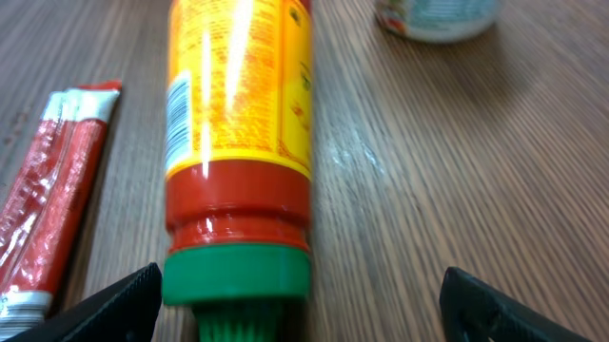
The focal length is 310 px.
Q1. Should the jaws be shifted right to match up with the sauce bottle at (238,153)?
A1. No

